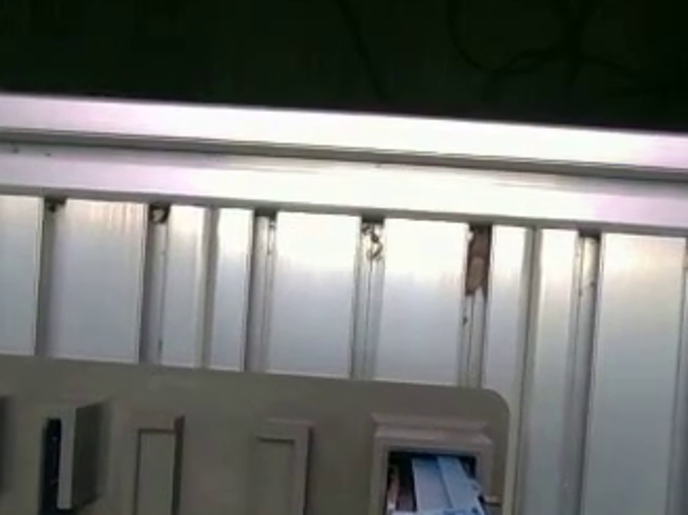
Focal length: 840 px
viewer distance to the spot at (249,337):
31.4 cm.
camera-to-spot at (207,137) distance:
31.9 cm.
the spot at (144,434) camera distance:
29.6 cm.
distance camera to the spot at (72,286):
32.0 cm.
the spot at (579,249) distance to camera:
30.9 cm.
farther one between the spot at (417,373) and the spot at (676,32):
The spot at (676,32).
